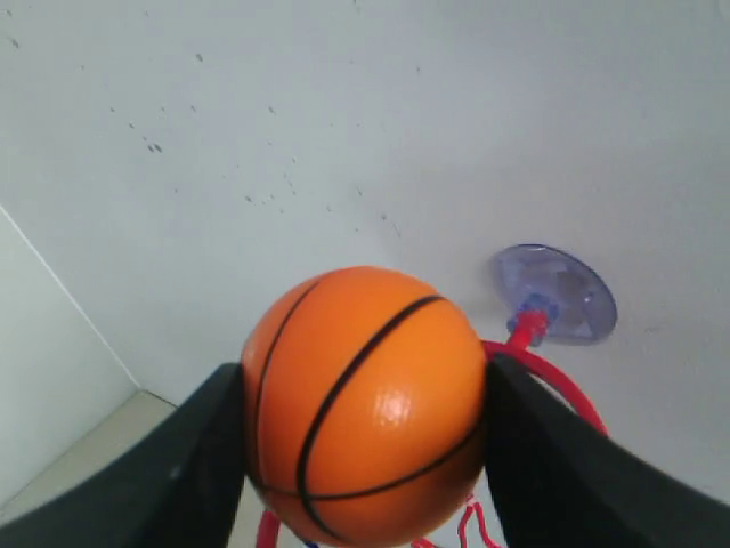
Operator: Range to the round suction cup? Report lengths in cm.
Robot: I'd say 18.2cm.
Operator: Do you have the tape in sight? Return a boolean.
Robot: false
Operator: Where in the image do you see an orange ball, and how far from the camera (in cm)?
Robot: (365, 402), 9.3cm
